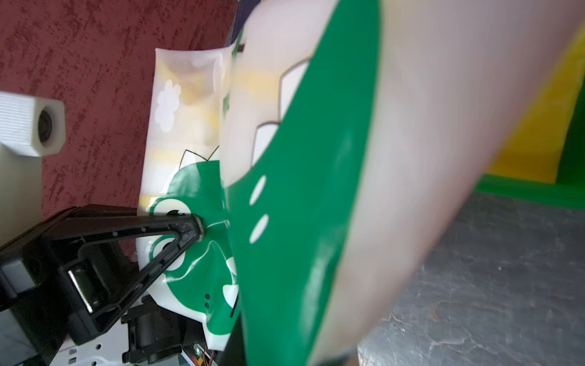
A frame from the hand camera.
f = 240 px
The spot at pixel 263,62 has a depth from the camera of 7.0 cm.
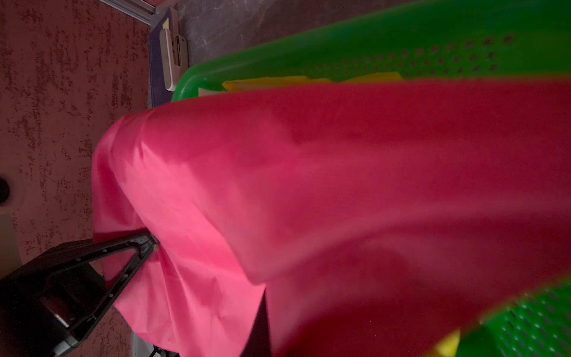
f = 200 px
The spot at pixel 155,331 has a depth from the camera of 17.9 cm.
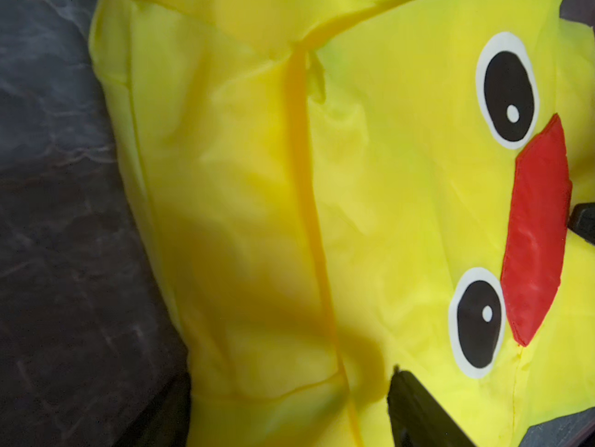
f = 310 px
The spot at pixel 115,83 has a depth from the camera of 7.7 cm.
